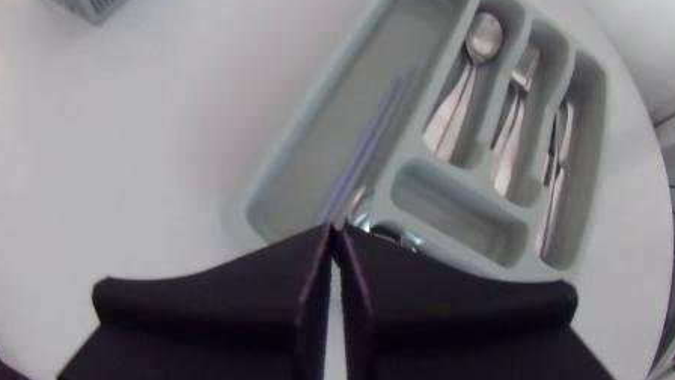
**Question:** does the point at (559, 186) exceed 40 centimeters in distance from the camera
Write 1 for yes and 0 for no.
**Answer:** 0

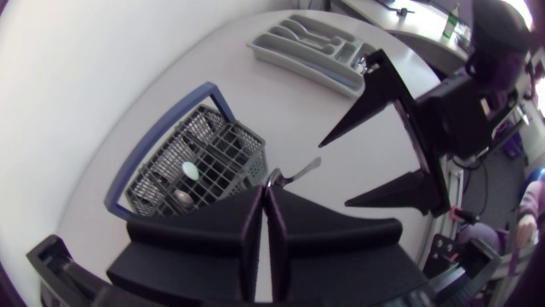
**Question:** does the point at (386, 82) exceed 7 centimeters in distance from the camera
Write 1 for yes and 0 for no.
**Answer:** 1

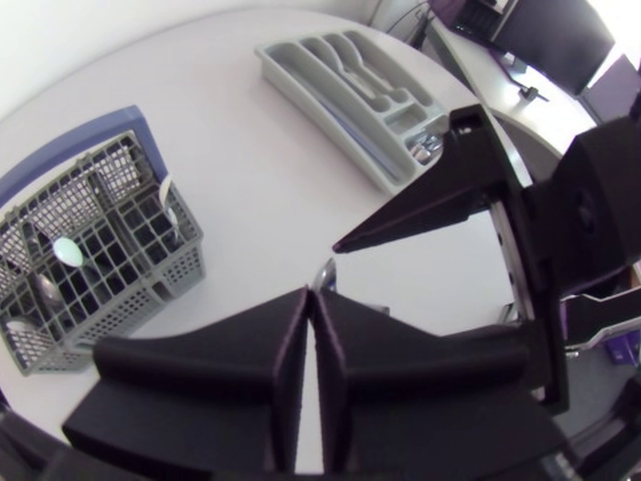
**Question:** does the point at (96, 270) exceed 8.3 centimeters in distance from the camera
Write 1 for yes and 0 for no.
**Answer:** 1

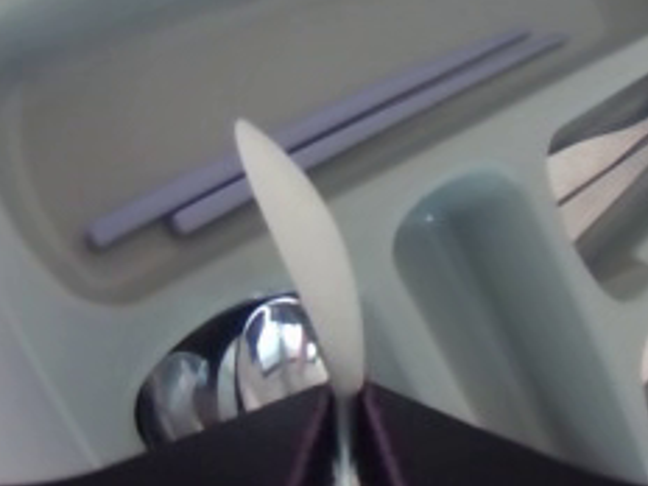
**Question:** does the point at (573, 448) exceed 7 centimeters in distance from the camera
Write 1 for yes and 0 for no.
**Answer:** 1

